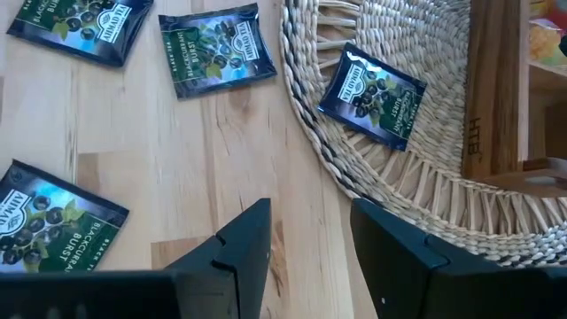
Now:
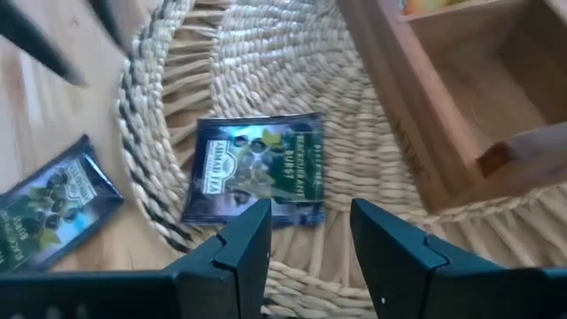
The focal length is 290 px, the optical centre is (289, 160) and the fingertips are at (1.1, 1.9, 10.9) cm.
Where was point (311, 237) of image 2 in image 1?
[387, 157]
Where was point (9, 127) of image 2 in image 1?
out of view
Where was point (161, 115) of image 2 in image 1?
[316, 21]
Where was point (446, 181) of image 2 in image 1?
[495, 164]
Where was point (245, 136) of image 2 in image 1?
[375, 73]
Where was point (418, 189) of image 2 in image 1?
[462, 162]
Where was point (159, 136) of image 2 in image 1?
[310, 37]
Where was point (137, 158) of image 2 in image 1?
[292, 45]
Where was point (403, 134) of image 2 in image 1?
[475, 127]
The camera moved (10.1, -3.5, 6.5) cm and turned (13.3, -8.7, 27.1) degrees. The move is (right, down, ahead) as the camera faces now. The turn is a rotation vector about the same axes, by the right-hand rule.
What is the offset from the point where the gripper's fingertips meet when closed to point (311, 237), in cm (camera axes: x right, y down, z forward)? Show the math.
Same point in image 1: (387, 157)
Lens distortion: small
Without the rotation = (387, 157) rotated by (-13.3, 8.7, -27.1) degrees = (441, 166)
Shift in x = 441 - 311 = 130 px
Pixels from centre = 441 - 289 = 152 px
Depth = (focal length * move right - pixels from centre * move ahead) / shift = (290 * 10.1 - 152 * 6.5) / 130 = (2929 - 988) / 130 = 1941 / 130 = 14.9 cm
Right of the camera = (x - centre x) * depth / focal length = (311 - 289) * 14.9 / 290 = 1.1 cm
Down from the camera = (y - centre y) * depth / focal length = (237 - 160) * 14.9 / 290 = 4.0 cm
From the fingertips = (right, down, depth) - fingertips = (1.1, 4.0, 14.9) - (1.1, 1.9, 10.9) = (0.0, 2.1, 4.0) cm
Between the fingers? no
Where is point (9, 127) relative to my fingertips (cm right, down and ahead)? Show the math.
Same point in image 1: out of view, so can't triangulate
Depth ~ 20.7 cm
Right of the camera ~ -20.3 cm
Down from the camera ~ -2.4 cm
From the fingertips = (right, down, depth) - fingertips = (-20.3, -2.4, 20.7) - (1.1, 1.9, 10.9) = (-21.4, -4.3, 9.8) cm
Between the fingers? no
